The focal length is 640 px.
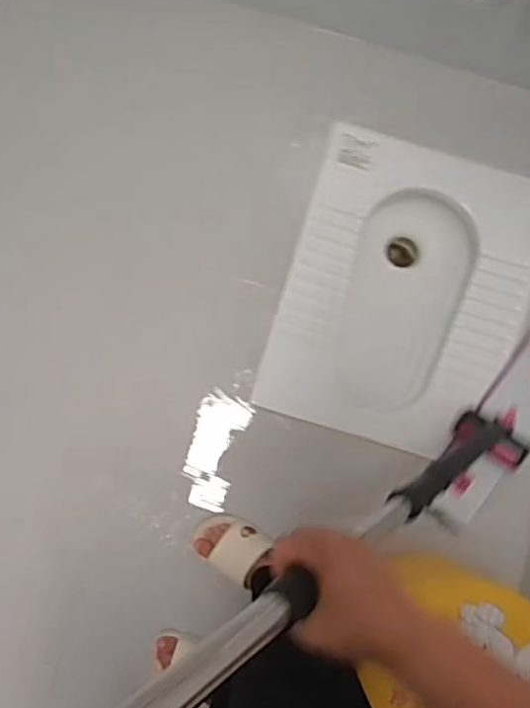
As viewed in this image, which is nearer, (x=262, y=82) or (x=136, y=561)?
(x=136, y=561)

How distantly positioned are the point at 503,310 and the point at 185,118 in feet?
2.604

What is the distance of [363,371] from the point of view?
1317mm

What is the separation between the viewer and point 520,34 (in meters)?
1.150

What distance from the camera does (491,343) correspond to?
3.978 ft

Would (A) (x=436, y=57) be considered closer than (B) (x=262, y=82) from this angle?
Yes

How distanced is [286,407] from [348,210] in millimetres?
380

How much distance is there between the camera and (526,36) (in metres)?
1.145

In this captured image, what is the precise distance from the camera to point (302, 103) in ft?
4.693

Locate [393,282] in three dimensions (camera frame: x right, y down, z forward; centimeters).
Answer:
(27.0, -14.0, 139.9)

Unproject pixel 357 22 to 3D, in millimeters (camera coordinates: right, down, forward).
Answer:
(174, -630, 1311)

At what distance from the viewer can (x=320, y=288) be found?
1.186 m

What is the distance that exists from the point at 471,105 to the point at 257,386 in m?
0.690

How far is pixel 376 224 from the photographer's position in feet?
4.647

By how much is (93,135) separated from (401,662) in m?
1.297

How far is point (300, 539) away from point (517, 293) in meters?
0.920

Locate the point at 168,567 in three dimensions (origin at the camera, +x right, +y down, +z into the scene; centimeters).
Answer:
(-18.7, 41.3, 117.4)

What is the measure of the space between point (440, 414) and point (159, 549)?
0.593 meters

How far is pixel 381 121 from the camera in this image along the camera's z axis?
1400mm

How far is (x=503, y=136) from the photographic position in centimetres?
129.4
